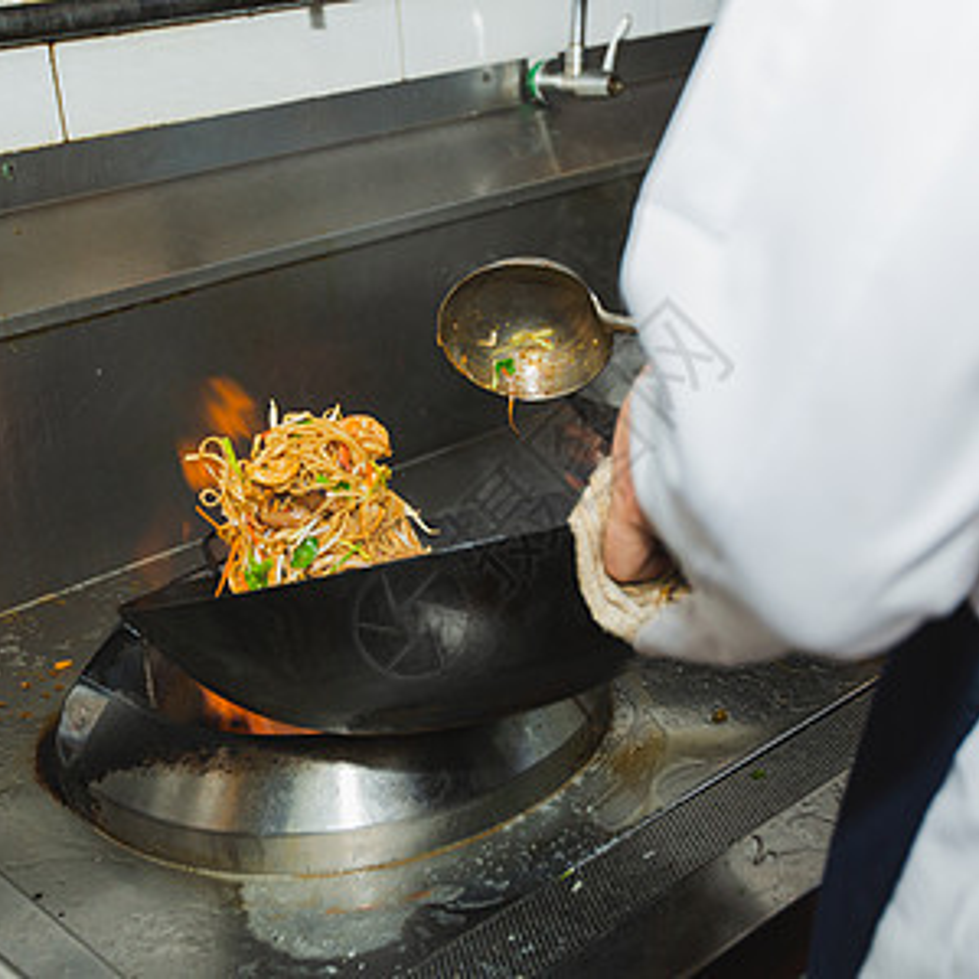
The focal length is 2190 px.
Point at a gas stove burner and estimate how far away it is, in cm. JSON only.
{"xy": [288, 778], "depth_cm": 152.0}
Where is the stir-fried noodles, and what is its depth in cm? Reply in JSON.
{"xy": [305, 500], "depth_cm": 167.9}
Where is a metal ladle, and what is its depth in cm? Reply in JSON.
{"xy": [527, 331], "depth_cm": 170.8}
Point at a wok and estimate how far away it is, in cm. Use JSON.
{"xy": [396, 637], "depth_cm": 145.4}
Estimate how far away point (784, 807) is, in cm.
154.8
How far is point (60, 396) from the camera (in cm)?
181.6
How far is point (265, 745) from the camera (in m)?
1.532
